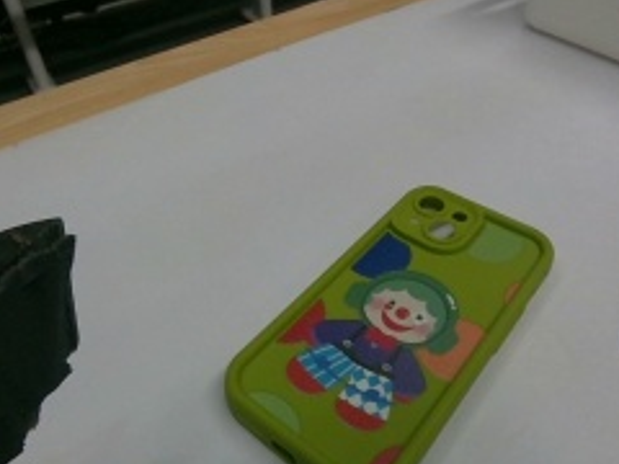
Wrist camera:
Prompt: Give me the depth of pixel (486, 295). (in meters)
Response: Approximately 0.236 m.

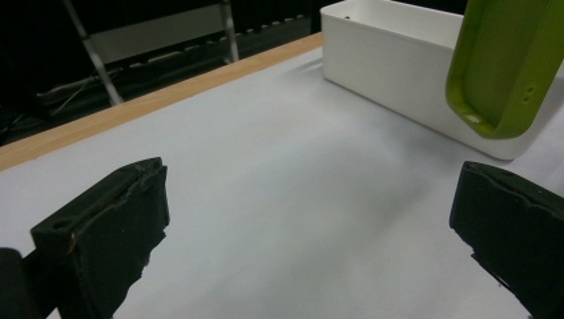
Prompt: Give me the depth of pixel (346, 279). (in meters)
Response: Approximately 0.208 m.

